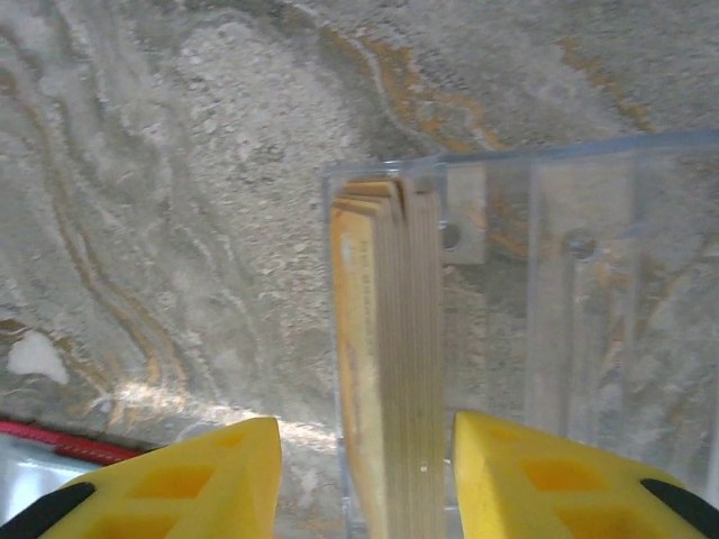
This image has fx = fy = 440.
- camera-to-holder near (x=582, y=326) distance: 13.9 centimeters
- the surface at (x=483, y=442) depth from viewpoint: 7.6 centimeters
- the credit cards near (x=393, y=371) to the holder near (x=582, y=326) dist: 8.3 centimeters
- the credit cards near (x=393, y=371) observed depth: 8.6 centimeters
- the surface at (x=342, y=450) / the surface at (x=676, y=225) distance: 12.9 centimeters
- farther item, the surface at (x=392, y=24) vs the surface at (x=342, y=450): The surface at (x=342, y=450)
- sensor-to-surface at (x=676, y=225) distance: 13.1 centimeters
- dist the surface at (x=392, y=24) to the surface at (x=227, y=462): 11.9 centimeters
